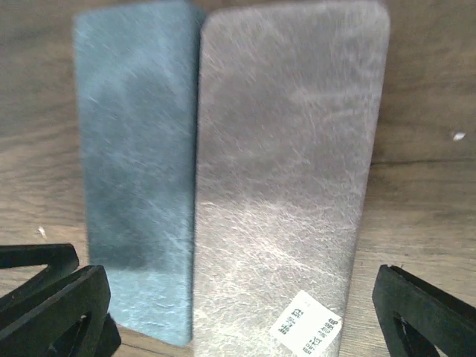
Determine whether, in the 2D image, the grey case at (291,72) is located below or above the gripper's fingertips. In the 2D image, the grey case at (291,72) is above the gripper's fingertips.
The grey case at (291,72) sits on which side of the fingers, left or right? Pretty sure it's right.
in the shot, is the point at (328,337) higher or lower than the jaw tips The point at (328,337) is lower in the shot.
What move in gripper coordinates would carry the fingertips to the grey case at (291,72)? Shift 0.7 inches to the right, 2.5 inches up and 1.3 inches forward.
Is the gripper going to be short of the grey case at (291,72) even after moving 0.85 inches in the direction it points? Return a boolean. True
